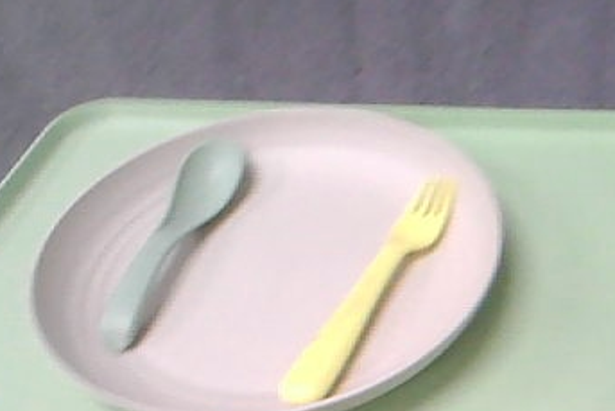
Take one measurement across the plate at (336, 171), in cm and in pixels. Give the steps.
Real size ≈ 21.6 cm
Edges: (46, 345), (494, 195)
Apparent size = sqrt((494 - 46)^2 + (345 - 195)^2) = 472 px
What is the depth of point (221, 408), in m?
0.385
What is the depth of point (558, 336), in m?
0.400
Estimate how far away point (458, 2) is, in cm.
63.3
